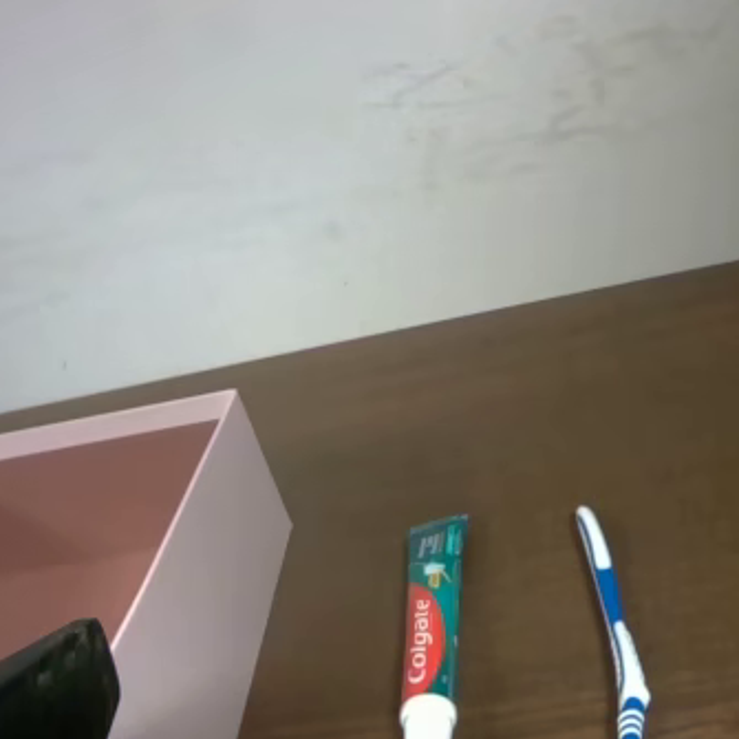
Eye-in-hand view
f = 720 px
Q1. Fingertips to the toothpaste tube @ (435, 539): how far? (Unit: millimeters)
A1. The toothpaste tube @ (435, 539) is 267 mm away.

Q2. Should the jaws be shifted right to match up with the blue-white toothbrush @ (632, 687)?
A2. yes

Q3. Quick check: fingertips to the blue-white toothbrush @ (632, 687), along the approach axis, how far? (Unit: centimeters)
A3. 12.3 cm forward.

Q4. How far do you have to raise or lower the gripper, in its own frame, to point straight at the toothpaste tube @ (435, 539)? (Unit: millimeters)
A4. Shift 144 mm down.

